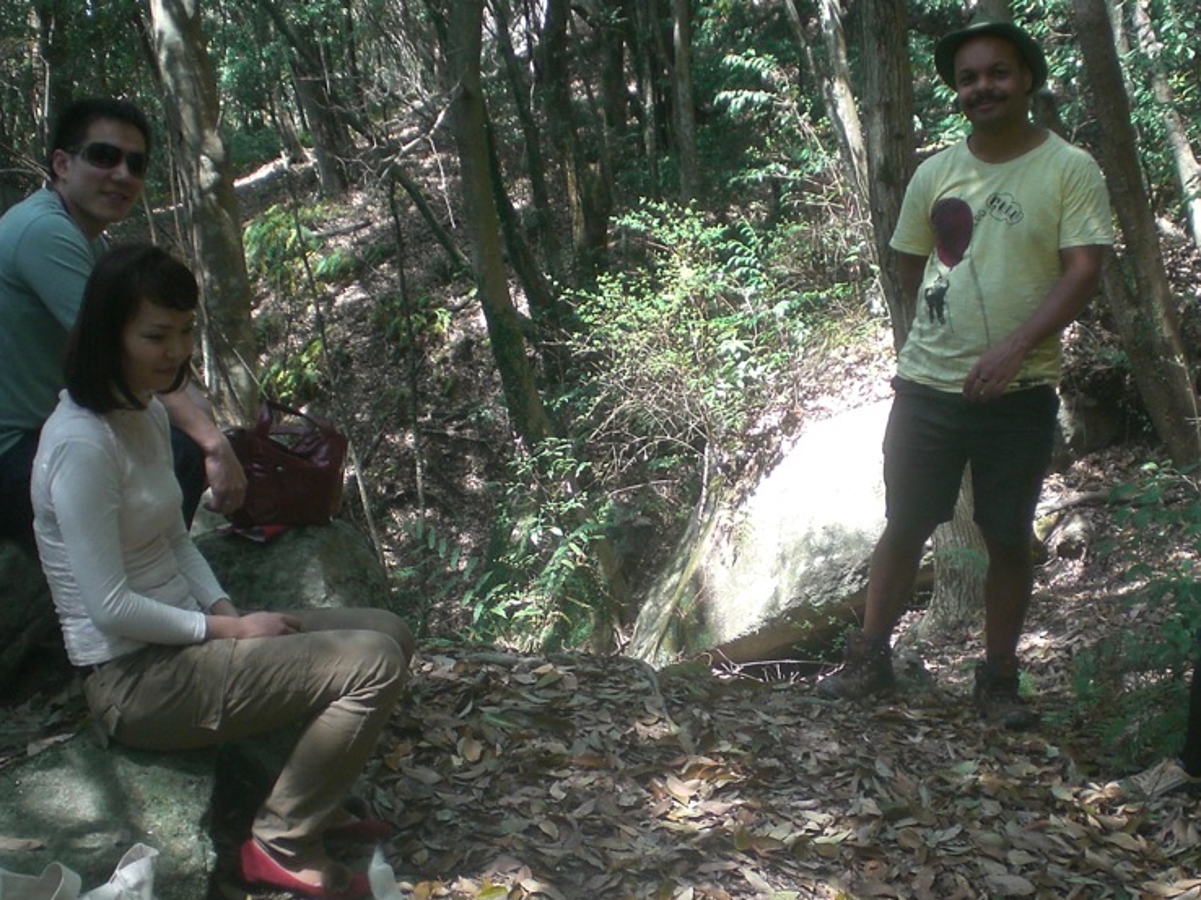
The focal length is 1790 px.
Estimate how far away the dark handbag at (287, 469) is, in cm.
365.0
